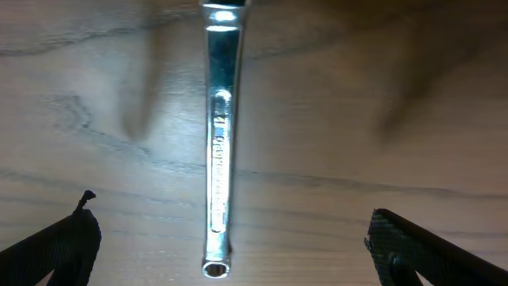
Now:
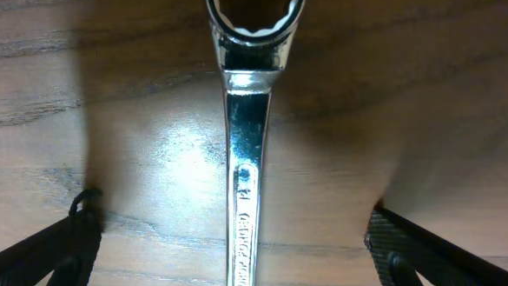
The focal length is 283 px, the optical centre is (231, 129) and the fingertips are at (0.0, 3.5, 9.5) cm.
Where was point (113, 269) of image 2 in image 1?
[111, 191]
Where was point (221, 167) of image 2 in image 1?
[203, 97]
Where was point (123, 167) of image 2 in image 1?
[122, 96]
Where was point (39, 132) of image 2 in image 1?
[52, 62]
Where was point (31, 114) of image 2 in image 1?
[45, 45]
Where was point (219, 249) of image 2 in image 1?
[202, 174]
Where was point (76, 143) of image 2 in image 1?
[83, 73]
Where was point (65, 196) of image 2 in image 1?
[72, 122]
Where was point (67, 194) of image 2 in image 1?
[74, 120]
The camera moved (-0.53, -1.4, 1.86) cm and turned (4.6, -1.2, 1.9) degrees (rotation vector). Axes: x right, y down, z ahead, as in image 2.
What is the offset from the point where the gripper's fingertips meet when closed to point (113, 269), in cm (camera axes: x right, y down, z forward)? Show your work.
Match in image 1: (111, 191)
Lens distortion: small
With the camera's turn undone = (111, 191) rotated by (-4.6, 1.2, -1.9) degrees = (118, 219)
Parallax in y = 219 - 269 = -50 px
Pixels from centre = 219 - 129 = 90 px
Depth = (focal length × move down - pixels from centre × move ahead) / parallax = (283 × (-1.4) - 90 × 1.86) / (-50) = (-396.2 - 167.4) / (-50) = -563.6 / (-50) = 11.3 cm
Right of the camera = (x - centre x) × depth / focal length = (113 - 231) × 11.3 / 283 = -4.7 cm
Down from the camera = (y - centre y) × depth / focal length = (269 - 129) × 11.3 / 283 = 5.6 cm
From the fingertips = (right, down, depth) - fingertips = (-4.7, 5.6, 11.3) - (0.0, 3.5, 9.5) = (-4.7, 2.1, 1.8) cm
Is that point where the fingertips would close? no
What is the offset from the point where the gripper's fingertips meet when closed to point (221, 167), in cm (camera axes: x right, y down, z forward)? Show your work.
Match in image 1: (203, 97)
Lens distortion: small
With the camera's turn undone = (203, 97) rotated by (-4.6, 1.2, -1.9) degrees = (208, 121)
Parallax in y = 121 - 167 = -46 px
Pixels from centre = 121 - 129 = -8 px
Depth = (focal length × move down - pixels from centre × move ahead) / parallax = (283 × (-1.4) - (-8) × 1.86) / (-46) = (-396.2 - (-14.88)) / (-46) = -381.32 / (-46) = 8.3 cm
Right of the camera = (x - centre x) × depth / focal length = (221 - 231) × 8.3 / 283 = -0.3 cm
Down from the camera = (y - centre y) × depth / focal length = (167 - 129) × 8.3 / 283 = 1.1 cm
From the fingertips = (right, down, depth) - fingertips = (-0.3, 1.1, 8.3) - (0.0, 3.5, 9.5) = (-0.3, -2.4, -1.2) cm
Is that point where the fingertips would close? no
